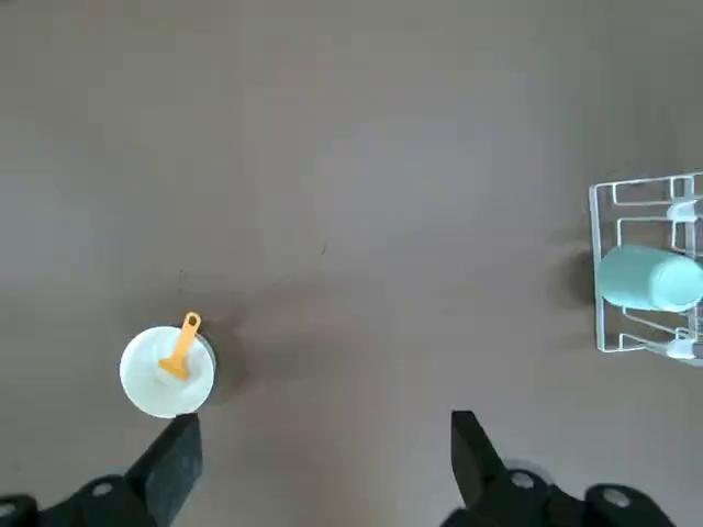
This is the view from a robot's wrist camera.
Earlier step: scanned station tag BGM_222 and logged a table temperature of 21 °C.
- what depth is the spot located at (163, 374) at
[centimeters] Answer in JSON.
- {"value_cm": 56.6}
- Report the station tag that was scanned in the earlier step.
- BGM_222
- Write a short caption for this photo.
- Robot gripper above a tool-topped dish and a cup rack
- Is the surface at (274, 161) at less than 100 centimeters from the camera? Answer in JSON.
- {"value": true}
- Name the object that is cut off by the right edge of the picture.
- white wire rack
- Estimate how far the surface at (274, 161) lies from the surface at (364, 459) in the physical scene. [centimeters] Answer in JSON.
- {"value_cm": 42.8}
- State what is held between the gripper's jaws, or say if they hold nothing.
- nothing
